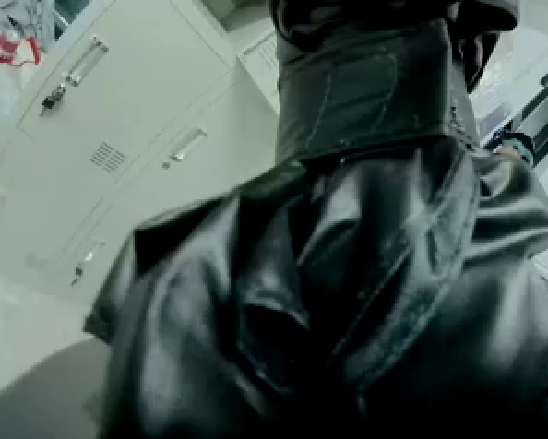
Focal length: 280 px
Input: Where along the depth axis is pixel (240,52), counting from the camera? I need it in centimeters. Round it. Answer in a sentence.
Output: Pixel (240,52) lies at roughly 56 cm from the camera.
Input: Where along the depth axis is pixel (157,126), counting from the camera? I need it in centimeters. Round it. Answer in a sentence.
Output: Pixel (157,126) lies at roughly 64 cm from the camera.
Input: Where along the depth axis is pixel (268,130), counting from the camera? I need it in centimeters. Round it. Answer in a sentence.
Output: Pixel (268,130) lies at roughly 74 cm from the camera.
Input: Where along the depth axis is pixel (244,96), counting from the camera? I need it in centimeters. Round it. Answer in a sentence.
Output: Pixel (244,96) lies at roughly 65 cm from the camera.
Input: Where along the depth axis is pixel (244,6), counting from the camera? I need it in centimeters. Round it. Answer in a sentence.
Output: Pixel (244,6) lies at roughly 77 cm from the camera.
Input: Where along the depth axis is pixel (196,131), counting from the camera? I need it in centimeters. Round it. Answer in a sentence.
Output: Pixel (196,131) lies at roughly 68 cm from the camera.
